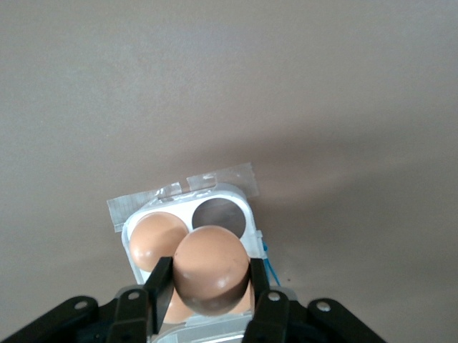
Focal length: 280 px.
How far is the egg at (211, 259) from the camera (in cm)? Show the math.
Real size ≈ 5.0 cm
Endpoints: (211, 226), (211, 315)
Size in pixels = 315 - 226 = 89 px
Distance from the camera = focal length × real size / size in pixels = 280 × 5.0 / 89 = 15.7 cm
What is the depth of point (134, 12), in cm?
21.1
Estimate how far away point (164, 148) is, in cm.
23.2
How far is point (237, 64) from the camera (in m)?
0.22
